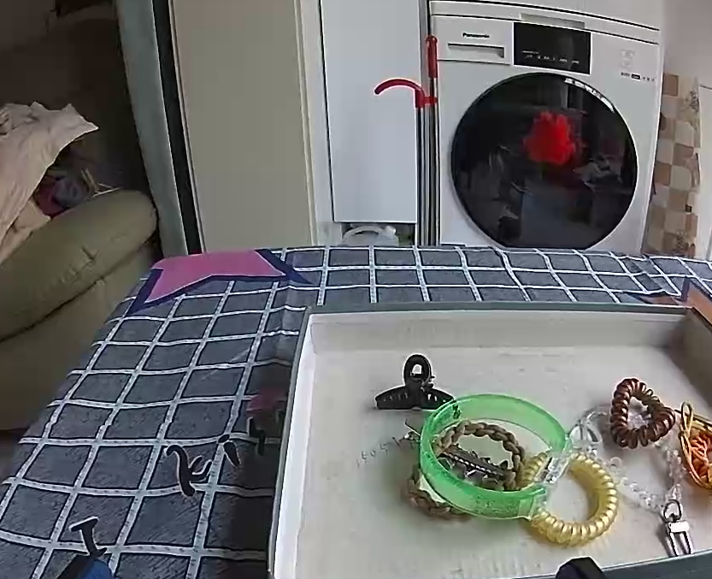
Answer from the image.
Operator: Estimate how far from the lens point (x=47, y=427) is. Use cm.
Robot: 29.9cm.
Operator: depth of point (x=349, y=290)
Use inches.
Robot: 17.7in.
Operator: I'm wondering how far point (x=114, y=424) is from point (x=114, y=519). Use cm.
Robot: 8.1cm.
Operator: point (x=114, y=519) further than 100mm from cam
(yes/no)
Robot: Yes.
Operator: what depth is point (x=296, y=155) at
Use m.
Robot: 1.064m.
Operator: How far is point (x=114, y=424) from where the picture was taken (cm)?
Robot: 30.0cm.
